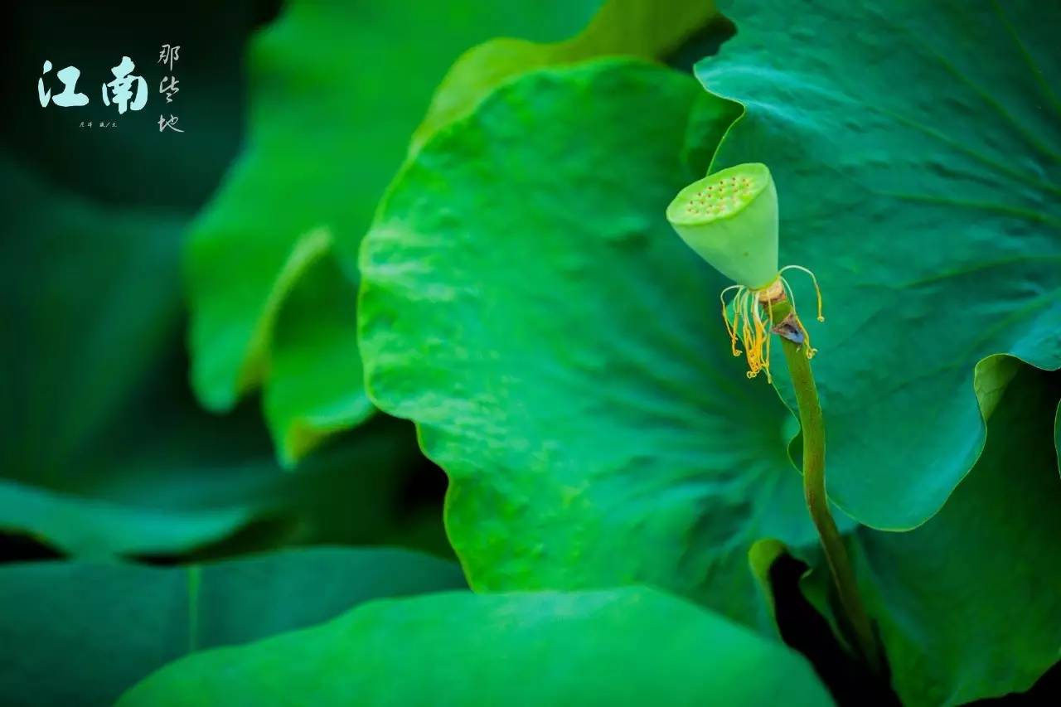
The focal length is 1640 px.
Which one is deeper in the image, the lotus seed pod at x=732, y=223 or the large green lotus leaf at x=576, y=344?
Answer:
The large green lotus leaf, by depth.
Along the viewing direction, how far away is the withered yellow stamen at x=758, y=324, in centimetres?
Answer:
62.1 cm from the camera.
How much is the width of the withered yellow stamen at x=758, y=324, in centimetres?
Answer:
Approximately 4.1 cm.
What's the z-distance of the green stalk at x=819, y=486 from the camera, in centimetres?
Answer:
64.8 cm or so.
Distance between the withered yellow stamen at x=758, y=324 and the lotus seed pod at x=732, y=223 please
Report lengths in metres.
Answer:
Close to 0.068 m.
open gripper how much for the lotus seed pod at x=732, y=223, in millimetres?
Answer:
About 43 mm, judging by the image.
